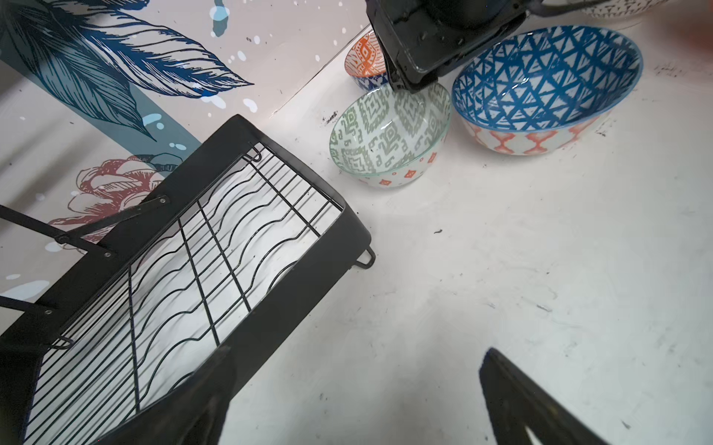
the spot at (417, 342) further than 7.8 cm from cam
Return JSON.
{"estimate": true}
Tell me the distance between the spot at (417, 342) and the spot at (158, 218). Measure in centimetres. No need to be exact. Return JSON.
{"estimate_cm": 38}
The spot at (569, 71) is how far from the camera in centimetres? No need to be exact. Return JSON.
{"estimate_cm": 22}
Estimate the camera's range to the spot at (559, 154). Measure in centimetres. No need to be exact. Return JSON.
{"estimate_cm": 21}
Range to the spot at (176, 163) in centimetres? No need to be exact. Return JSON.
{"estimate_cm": 46}
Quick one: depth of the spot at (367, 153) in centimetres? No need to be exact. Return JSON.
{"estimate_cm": 29}
